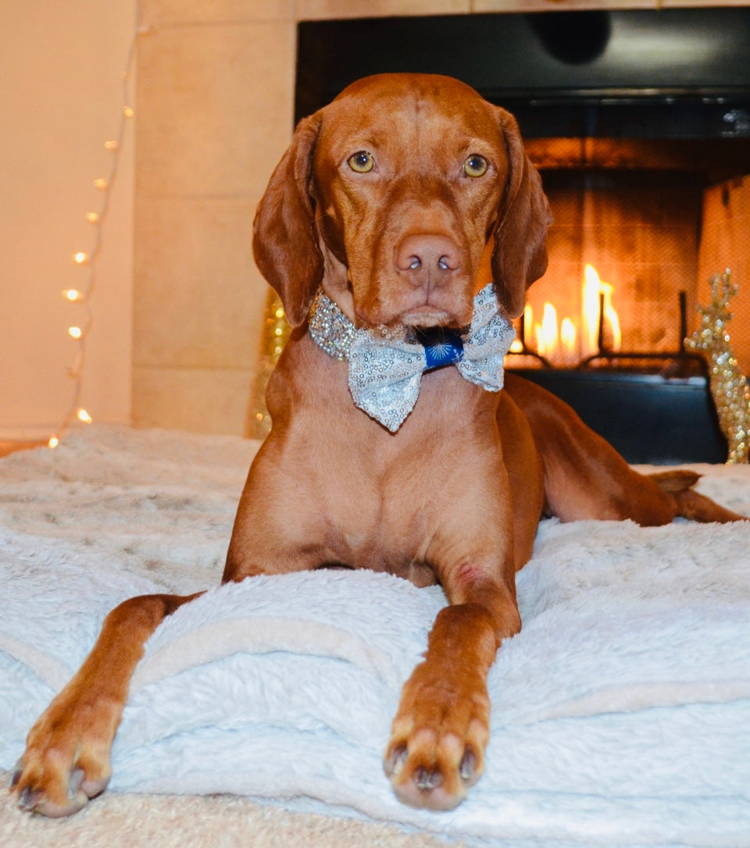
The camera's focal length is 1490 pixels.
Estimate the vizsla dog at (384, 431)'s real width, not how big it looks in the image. around 30.9 centimetres
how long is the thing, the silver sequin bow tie around 12.3 centimetres
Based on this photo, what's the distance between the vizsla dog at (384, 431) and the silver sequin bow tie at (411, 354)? around 5.3 centimetres
